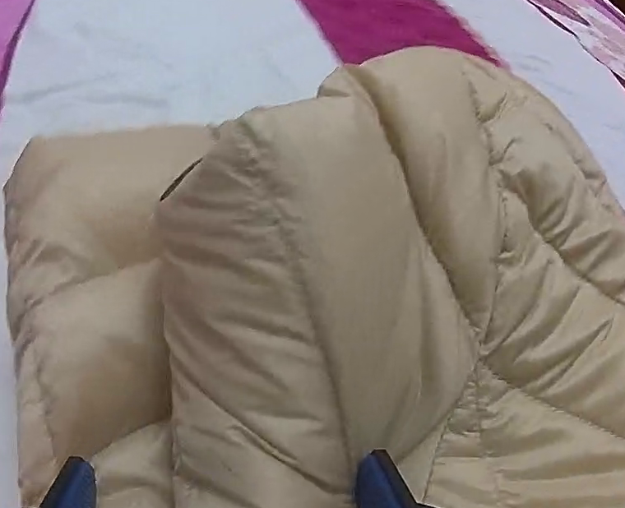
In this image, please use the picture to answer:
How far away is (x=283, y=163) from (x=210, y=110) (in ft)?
0.827

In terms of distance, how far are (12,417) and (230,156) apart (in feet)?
0.520

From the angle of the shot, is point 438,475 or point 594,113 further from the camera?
point 594,113

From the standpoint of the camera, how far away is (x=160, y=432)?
0.123 meters

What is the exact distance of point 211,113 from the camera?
13.56 inches

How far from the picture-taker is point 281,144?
0.382ft

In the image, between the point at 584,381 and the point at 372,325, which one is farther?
the point at 584,381

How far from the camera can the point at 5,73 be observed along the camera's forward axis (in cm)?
35.5

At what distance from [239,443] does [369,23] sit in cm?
47.4

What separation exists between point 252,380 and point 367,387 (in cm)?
2.7

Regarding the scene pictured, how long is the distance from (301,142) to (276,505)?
82 mm

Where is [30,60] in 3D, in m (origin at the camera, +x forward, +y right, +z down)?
(0.370, -0.231, -0.179)

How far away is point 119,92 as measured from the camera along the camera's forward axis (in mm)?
348

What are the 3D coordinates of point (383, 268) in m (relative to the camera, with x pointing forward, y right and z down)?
(0.123, 0.017, 0.003)

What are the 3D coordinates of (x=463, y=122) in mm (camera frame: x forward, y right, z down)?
(156, 49, -43)

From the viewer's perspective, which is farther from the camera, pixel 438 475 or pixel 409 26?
pixel 409 26

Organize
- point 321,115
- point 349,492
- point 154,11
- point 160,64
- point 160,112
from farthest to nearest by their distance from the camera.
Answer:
1. point 154,11
2. point 160,64
3. point 160,112
4. point 321,115
5. point 349,492

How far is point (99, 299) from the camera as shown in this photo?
13.5 centimetres

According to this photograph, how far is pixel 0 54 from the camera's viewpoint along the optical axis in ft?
1.232

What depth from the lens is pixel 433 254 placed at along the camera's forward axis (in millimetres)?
141

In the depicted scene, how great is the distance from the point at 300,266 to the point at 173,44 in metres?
0.360

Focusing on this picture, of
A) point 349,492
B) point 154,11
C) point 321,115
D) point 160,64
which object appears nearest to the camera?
point 349,492

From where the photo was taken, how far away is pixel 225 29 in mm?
430
